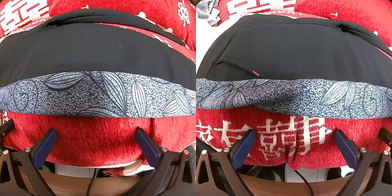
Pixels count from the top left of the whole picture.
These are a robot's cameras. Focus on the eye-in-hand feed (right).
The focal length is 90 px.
Pixel x=349, y=133 is how far from the red cloth at x=278, y=150? Measure in cm. 10.1 cm.
From the camera, how far is the red cloth at x=278, y=150? Measure in cm. 10.9 cm.
Camera distance of the pants at x=301, y=52? Measure in cm. 10.7 cm.
Pixel x=352, y=41 or pixel x=262, y=127, farther from camera? Pixel x=352, y=41.
From where this photo was taken, how far away is pixel x=301, y=60? Measure in cm. 10.3 cm.
What's the distance from my viewpoint to pixel x=342, y=124? Measure in cm. 10.6 cm.
For this image, determine the depth of pixel x=305, y=106. Measure in cm. 9.0 cm.
Looking at this photo, what's the depth of pixel x=321, y=48? Measure in cm. 11.4 cm.
